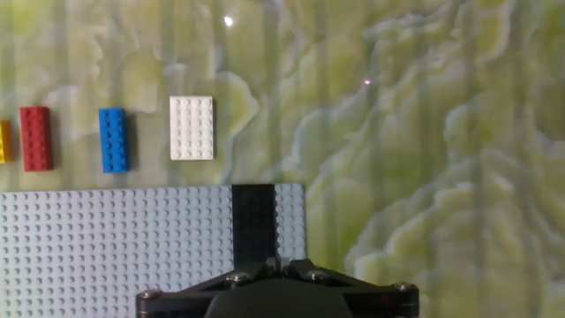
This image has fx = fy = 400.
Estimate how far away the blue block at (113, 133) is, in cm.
29.4
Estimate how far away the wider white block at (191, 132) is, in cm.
29.8
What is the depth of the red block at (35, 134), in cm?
29.8
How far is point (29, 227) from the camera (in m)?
0.30
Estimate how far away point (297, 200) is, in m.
0.29
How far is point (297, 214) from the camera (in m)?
0.29
